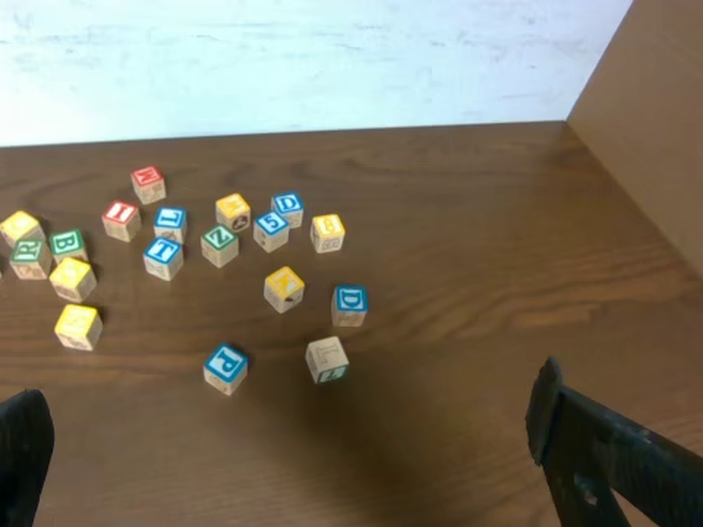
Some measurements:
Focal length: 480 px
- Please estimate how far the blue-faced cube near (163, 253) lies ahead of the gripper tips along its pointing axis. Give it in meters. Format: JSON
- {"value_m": 0.378}
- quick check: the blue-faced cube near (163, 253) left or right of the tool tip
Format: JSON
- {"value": "left"}
